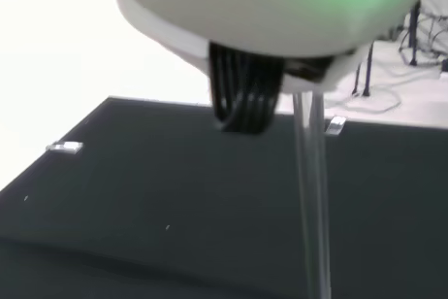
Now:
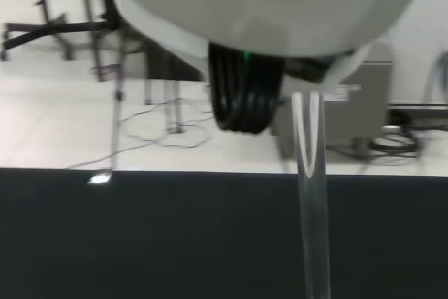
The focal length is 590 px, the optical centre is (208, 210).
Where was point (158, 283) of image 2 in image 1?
[424, 249]
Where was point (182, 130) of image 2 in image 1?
[370, 93]
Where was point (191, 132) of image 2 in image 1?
[379, 96]
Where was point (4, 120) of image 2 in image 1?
[188, 73]
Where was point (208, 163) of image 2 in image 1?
hidden
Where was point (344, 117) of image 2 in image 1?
out of view
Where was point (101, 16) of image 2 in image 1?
out of view
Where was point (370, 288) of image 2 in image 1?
out of view
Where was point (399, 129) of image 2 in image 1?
out of view
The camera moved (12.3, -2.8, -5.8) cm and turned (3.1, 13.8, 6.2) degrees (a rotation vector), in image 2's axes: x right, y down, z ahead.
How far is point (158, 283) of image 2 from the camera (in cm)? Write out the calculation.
Match in image 1: (424, 249)
Lens distortion: small
With the camera's turn undone = (424, 249) rotated by (-3.1, -13.8, -6.2) degrees = (278, 263)
Shift in x = 278 − 158 = 120 px
Pixels from centre = 278 − 208 = 70 px
Depth = (focal length × move right − pixels from centre × move ahead) / shift = (590 × 12.3 − 70 × (-5.8)) / 120 = (7257 − (-406)) / 120 = 7663 / 120 = 63.9 cm
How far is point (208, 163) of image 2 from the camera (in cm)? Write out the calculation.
Match in image 1: hidden, so can't triangulate
Depth ≈ 230.6 cm
